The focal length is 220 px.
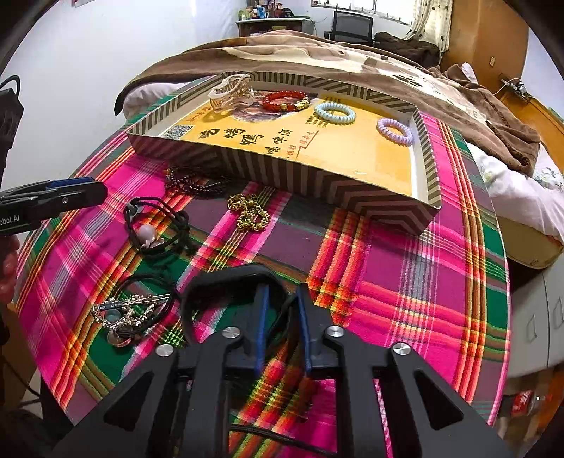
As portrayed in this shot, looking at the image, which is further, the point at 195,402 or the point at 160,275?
the point at 160,275

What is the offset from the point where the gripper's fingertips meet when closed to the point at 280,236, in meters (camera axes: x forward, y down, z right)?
(0.022, -0.036, -0.001)

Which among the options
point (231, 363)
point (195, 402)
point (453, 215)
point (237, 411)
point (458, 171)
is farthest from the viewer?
point (458, 171)

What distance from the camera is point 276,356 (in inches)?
4.25

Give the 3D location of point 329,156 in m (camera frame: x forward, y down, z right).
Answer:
(0.197, -0.078, 0.047)

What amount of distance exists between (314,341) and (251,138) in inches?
8.04

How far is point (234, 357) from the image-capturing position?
2.63 inches

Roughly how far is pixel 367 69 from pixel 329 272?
2.907ft

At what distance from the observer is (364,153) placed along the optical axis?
0.202 meters

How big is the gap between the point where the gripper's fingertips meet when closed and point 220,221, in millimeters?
73

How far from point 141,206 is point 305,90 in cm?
29.4

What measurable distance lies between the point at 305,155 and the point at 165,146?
13.8 centimetres

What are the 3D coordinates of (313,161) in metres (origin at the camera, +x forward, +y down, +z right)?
(0.192, -0.070, 0.031)

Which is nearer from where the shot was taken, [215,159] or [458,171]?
[215,159]

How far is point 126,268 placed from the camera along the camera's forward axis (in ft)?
0.444

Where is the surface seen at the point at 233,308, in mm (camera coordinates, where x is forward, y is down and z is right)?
(124, 44, -28)

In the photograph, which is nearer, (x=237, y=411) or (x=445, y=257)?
(x=237, y=411)

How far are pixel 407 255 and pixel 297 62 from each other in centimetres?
75.5

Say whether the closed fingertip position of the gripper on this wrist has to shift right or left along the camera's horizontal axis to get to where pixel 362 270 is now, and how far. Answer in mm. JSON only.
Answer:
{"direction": "right", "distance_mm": 54}

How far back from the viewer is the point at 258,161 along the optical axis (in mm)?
154

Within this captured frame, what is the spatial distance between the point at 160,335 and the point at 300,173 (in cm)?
14.4

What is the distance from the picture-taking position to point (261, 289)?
0.358ft

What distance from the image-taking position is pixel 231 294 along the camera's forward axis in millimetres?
128

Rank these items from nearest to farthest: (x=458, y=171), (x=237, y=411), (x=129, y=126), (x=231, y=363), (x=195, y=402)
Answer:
(x=195, y=402) < (x=231, y=363) < (x=237, y=411) < (x=458, y=171) < (x=129, y=126)

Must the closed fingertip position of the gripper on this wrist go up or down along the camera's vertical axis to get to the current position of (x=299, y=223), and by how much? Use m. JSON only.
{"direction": "up", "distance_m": 0.046}

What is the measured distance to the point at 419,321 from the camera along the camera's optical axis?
0.114 metres

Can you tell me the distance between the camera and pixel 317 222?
0.158 metres
